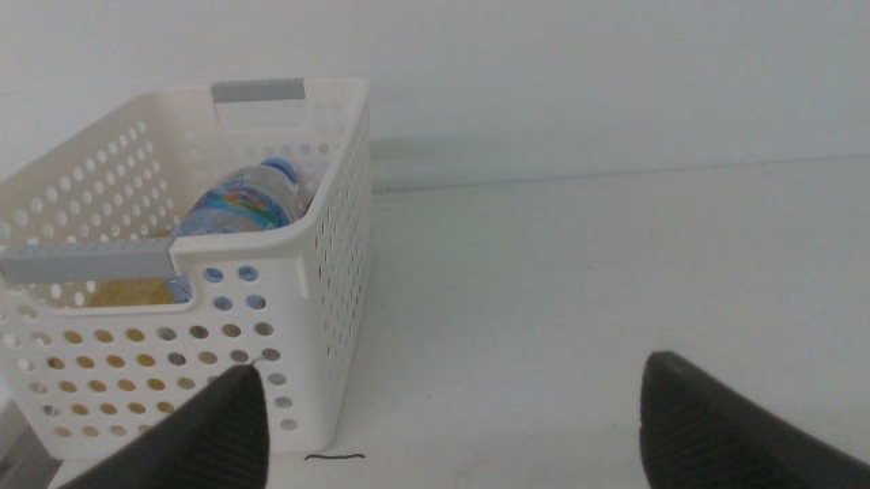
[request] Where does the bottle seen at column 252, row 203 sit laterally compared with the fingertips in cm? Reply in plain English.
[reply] Roughly 11 cm to the left for the bottle seen at column 252, row 203.
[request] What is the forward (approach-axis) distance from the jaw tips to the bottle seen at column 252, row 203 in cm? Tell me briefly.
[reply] 25 cm more.
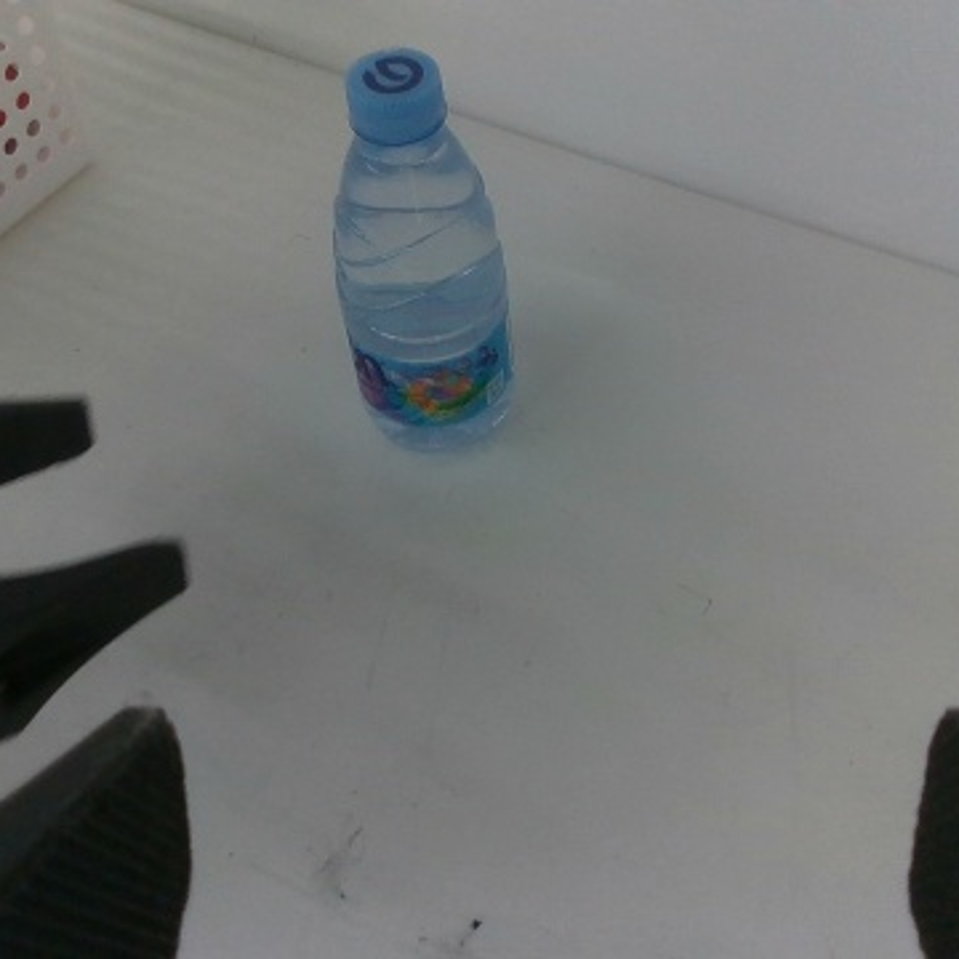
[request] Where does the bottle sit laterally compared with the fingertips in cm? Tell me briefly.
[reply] Roughly 3 cm to the left for the bottle.
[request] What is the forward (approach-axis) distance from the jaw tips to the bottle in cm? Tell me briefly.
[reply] 33 cm more.
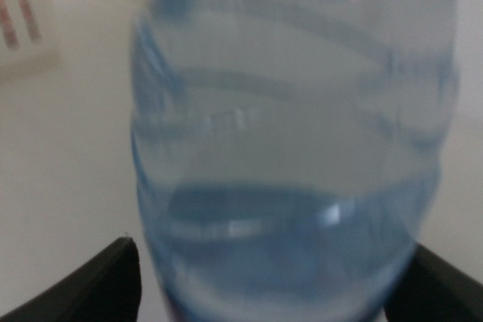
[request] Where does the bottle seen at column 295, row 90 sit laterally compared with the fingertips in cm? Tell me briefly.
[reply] Roughly 3 cm to the right for the bottle.
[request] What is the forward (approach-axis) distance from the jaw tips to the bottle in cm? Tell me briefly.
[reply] 17 cm more.
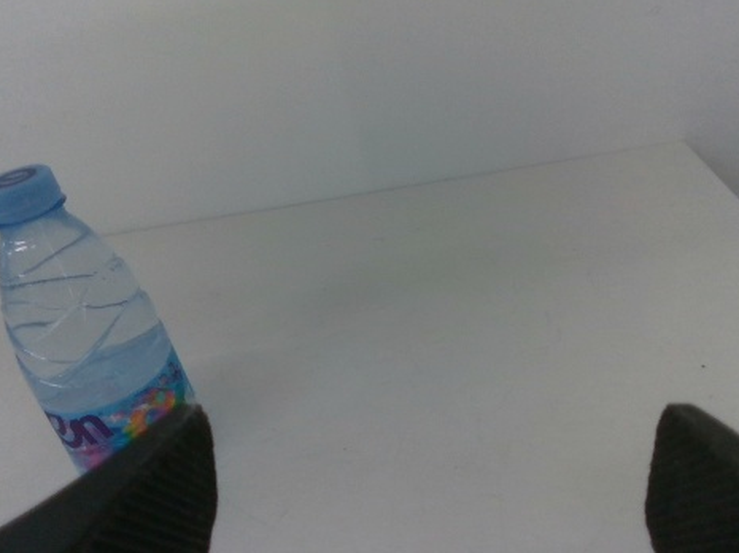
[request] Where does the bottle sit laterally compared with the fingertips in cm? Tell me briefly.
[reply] Roughly 14 cm to the left for the bottle.
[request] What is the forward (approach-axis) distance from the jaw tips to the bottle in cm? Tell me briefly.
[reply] 19 cm more.
